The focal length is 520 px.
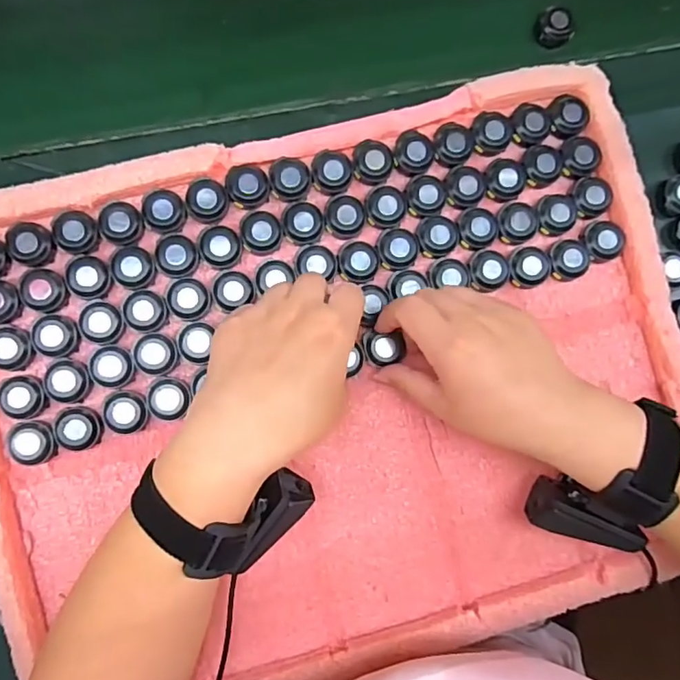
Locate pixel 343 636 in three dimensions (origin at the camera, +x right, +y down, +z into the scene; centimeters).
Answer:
(0.2, 20.7, 35.7)

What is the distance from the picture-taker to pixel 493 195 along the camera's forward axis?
1.303ft

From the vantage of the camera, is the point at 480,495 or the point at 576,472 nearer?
the point at 576,472

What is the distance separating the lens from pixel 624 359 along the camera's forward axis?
0.40 meters

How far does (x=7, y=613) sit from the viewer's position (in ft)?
1.04

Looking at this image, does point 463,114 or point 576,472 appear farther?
point 463,114

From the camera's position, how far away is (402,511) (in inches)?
14.64

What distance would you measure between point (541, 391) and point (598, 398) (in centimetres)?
4.1

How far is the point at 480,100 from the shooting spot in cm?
39.4

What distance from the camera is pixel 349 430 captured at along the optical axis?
1.223ft

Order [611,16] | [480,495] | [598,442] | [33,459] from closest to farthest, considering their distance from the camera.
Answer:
[598,442] → [33,459] → [480,495] → [611,16]

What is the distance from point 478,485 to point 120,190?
0.33 metres

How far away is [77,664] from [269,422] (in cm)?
17.1

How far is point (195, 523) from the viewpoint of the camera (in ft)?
0.83

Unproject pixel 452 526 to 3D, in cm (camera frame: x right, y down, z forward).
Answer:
(8.0, 13.4, 37.4)

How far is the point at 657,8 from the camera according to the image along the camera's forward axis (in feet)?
1.53

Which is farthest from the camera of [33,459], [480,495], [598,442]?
[480,495]

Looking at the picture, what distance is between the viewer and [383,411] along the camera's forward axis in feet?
1.24

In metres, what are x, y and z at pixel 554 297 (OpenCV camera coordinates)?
(0.160, -0.032, 0.400)

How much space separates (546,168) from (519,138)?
29mm

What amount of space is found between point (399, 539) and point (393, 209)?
0.24 meters

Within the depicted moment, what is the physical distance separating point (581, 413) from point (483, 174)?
0.626ft

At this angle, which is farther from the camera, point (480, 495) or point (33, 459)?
point (480, 495)
